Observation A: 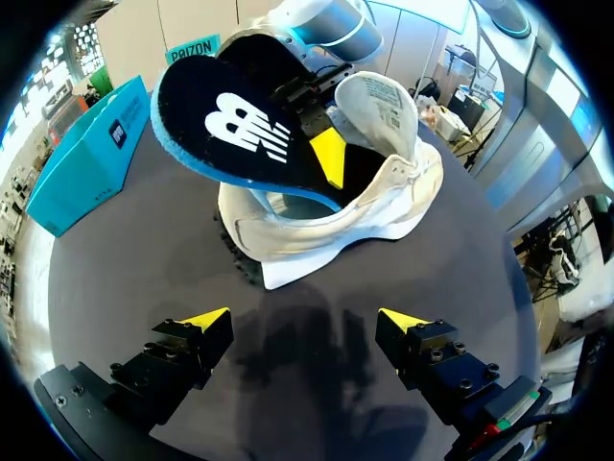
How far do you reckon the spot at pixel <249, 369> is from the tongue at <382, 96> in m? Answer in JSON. {"value_m": 0.257}
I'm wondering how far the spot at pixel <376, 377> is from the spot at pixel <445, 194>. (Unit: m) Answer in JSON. {"value_m": 0.278}
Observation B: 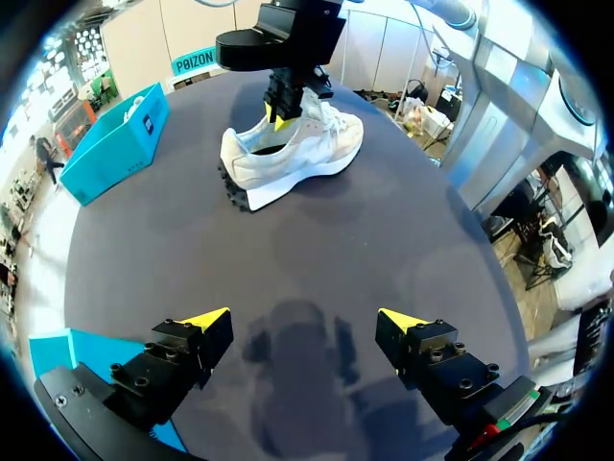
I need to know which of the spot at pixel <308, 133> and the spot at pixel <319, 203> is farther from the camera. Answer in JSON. {"value": "spot at pixel <319, 203>"}
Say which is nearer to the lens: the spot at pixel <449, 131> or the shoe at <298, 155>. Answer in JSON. {"value": "shoe at <298, 155>"}
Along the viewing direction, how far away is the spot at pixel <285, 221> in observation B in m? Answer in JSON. {"value_m": 0.301}
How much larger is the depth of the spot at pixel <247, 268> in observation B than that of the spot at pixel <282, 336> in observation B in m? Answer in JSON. {"value_m": 0.041}
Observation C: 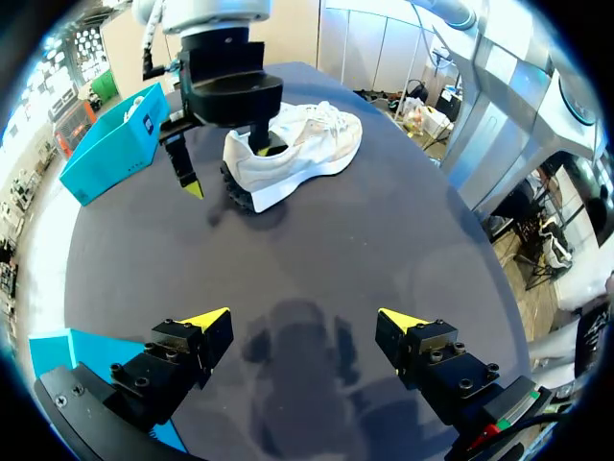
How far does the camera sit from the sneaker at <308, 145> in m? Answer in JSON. {"value_m": 0.272}
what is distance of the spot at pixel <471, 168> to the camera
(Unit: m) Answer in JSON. {"value_m": 0.490}
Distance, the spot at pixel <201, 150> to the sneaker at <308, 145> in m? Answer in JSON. {"value_m": 0.274}
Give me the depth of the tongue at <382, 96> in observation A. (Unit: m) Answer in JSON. {"value_m": 0.115}
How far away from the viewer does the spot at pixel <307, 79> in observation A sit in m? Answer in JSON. {"value_m": 0.144}
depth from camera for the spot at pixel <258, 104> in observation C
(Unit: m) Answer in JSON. {"value_m": 0.118}
